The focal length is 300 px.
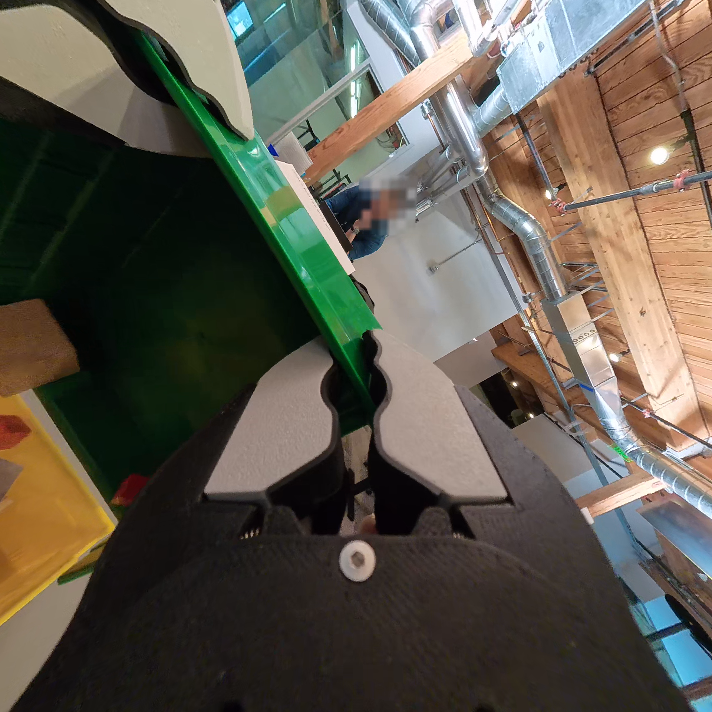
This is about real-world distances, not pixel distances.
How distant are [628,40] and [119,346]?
11.190 feet

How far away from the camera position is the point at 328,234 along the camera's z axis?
713 mm

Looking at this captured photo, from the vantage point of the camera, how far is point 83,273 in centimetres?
24.0

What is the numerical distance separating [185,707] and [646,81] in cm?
348.1

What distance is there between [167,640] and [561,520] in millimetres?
70

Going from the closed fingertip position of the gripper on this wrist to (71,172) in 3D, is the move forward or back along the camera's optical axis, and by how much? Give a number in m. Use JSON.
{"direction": "forward", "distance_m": 0.028}

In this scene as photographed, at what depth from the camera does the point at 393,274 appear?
4649 mm

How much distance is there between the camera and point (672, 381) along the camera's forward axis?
3.17 m

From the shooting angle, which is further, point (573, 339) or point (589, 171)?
point (573, 339)

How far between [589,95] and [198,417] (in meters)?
3.62

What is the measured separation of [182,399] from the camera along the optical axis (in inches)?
9.99

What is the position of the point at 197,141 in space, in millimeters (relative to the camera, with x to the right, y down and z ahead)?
(-70, -94, 132)

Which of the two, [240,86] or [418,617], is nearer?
[418,617]

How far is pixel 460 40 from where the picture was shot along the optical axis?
7.321 ft

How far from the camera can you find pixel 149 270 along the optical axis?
23.9 centimetres

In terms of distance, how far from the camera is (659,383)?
124.93 inches

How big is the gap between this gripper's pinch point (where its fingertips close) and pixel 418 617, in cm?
11.1

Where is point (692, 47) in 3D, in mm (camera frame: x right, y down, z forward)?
(2002, -1836, 1777)

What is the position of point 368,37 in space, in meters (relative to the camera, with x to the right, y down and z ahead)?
(0.132, -3.482, 3.263)

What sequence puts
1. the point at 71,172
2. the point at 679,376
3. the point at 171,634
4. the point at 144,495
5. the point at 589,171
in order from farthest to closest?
the point at 679,376
the point at 589,171
the point at 71,172
the point at 144,495
the point at 171,634

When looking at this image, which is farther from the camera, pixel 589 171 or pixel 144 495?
pixel 589 171

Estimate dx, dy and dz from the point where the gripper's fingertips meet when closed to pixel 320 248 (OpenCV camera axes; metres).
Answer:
(-0.019, -0.045, 0.009)

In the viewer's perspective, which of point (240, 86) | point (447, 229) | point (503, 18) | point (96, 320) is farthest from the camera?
point (447, 229)

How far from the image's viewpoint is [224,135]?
119 millimetres

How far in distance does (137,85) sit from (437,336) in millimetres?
5078

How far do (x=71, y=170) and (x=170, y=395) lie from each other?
16.4cm

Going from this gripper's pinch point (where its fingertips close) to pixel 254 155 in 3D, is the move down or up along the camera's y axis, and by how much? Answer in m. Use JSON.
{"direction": "up", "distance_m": 0.081}
